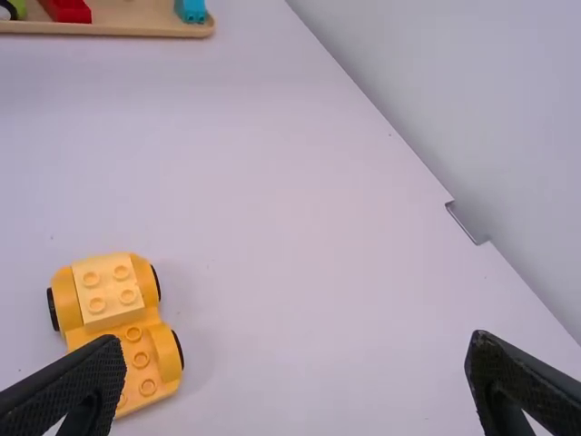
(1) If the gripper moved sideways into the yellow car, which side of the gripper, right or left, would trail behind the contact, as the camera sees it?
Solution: right
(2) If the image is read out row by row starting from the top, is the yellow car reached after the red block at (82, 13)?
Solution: yes
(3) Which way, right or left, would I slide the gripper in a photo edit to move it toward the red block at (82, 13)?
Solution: left
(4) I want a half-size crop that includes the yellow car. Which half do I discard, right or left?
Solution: right
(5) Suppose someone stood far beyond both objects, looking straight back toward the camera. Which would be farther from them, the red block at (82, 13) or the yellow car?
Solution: the yellow car
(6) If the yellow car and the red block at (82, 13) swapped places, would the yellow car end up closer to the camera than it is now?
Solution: no
